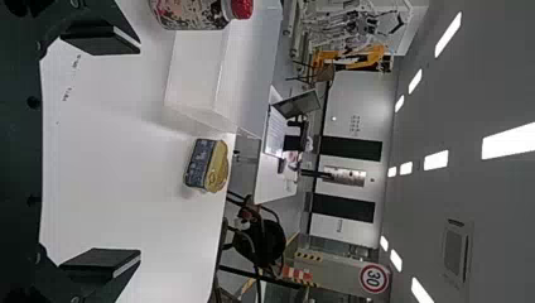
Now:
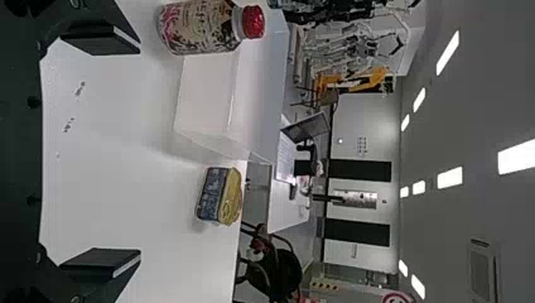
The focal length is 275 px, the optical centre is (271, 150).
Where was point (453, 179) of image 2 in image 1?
[439, 162]
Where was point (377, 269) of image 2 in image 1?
[360, 243]
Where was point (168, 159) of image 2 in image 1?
[158, 130]
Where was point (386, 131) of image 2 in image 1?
[380, 111]
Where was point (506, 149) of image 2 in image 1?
[490, 136]
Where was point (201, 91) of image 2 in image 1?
[191, 67]
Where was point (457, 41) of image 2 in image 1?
[458, 23]
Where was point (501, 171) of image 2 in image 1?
[484, 156]
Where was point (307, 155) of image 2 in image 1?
[297, 131]
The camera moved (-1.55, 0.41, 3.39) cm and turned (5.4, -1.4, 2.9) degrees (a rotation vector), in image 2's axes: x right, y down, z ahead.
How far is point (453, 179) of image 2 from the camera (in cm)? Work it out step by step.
Match in image 1: (439, 162)
Lens distortion: small
With the camera's turn undone = (439, 162) rotated by (-5.4, 1.4, -2.9) degrees = (451, 180)
Disparity in x = 451 − 453 = -2 px, too small to triangulate
Depth ≈ 446.9 cm
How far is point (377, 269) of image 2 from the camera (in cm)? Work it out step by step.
Match in image 1: (360, 243)
Lens distortion: small
With the camera's turn undone = (360, 243) rotated by (-5.4, 1.4, -2.9) degrees = (376, 269)
Disparity in x = 376 − 377 = -1 px, too small to triangulate
Depth ≈ 818.8 cm
